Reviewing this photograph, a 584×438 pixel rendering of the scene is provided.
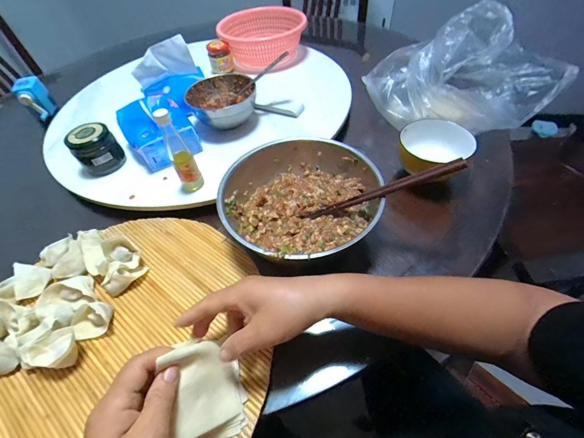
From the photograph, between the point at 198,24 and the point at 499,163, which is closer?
the point at 499,163

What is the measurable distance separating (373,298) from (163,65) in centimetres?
59.2

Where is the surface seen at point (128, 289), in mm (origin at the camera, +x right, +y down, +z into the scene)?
(-223, 96, 400)

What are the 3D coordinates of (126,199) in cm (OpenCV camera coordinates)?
(-27.8, -3.3, 49.6)

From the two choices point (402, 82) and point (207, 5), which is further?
point (207, 5)

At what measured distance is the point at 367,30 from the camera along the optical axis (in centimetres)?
130.0

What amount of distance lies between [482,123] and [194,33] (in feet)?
6.48

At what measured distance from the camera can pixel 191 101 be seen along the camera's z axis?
0.59m

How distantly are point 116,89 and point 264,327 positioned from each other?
2.416 feet

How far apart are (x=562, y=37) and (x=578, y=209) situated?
84.2 centimetres

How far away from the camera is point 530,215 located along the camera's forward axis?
1.11m

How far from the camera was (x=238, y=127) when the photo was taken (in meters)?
0.60

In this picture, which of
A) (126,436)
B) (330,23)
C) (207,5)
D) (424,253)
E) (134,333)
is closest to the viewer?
(126,436)

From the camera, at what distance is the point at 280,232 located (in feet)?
1.40

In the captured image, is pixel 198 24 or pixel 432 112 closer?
pixel 432 112

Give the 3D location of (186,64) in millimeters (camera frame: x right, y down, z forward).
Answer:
(-214, -312, 600)

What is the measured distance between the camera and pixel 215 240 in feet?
1.45

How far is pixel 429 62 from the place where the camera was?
507 mm

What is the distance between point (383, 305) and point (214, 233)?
279mm

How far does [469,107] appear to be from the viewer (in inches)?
19.77

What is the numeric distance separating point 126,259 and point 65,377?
0.15 metres

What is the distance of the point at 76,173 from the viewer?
0.55m

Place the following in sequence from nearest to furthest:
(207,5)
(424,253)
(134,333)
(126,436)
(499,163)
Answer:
(126,436) → (134,333) → (424,253) → (499,163) → (207,5)
